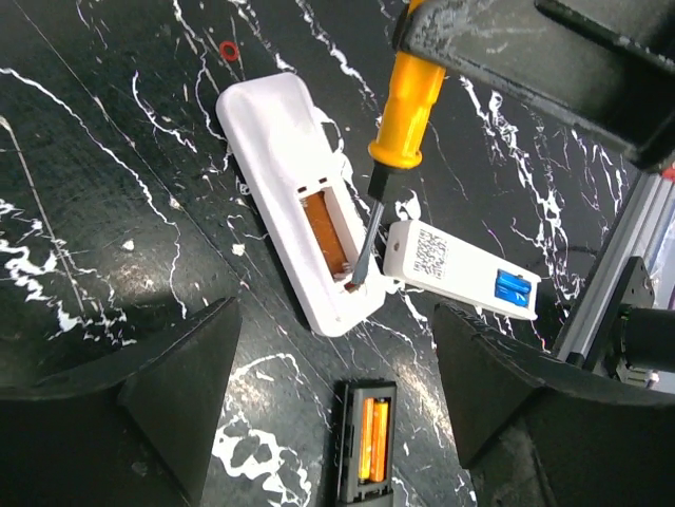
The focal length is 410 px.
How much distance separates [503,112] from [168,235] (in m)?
0.286

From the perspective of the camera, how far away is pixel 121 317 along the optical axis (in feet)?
0.555

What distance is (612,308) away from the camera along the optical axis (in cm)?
43.2

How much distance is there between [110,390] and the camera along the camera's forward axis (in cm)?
6.7

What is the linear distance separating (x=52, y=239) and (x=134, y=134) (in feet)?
0.177

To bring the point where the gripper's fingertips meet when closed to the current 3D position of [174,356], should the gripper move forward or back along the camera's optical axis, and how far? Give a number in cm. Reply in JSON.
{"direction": "back", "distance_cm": 5.8}

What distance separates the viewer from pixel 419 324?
0.270 metres

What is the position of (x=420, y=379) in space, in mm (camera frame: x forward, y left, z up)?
(269, -53, -80)

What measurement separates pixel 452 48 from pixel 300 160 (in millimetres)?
100

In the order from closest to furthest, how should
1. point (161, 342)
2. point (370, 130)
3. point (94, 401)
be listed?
point (94, 401)
point (161, 342)
point (370, 130)

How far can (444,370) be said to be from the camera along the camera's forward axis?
13.5cm

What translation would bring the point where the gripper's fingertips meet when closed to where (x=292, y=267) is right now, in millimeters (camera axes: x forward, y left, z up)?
(51, 21, 14)

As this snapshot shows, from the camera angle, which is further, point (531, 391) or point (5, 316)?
point (5, 316)

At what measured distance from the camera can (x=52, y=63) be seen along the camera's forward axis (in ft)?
0.520

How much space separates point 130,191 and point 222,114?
0.053 m

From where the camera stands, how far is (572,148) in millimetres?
407

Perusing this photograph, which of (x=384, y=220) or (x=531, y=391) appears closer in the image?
(x=531, y=391)

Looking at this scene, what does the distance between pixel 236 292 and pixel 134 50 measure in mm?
115

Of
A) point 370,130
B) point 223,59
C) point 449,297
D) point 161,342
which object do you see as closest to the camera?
point 161,342

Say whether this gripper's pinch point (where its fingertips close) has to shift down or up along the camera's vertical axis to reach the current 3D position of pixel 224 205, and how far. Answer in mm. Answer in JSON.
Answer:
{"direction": "up", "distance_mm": 44}

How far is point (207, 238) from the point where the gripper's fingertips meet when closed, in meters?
0.078

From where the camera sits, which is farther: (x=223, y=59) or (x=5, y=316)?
(x=223, y=59)

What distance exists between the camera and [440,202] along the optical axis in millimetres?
287

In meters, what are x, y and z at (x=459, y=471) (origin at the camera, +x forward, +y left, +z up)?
(0.288, -0.085, -0.151)

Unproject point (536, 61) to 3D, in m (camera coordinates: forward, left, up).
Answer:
(0.117, -0.057, 0.056)

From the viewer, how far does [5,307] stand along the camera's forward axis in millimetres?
147

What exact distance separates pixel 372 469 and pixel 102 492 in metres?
0.187
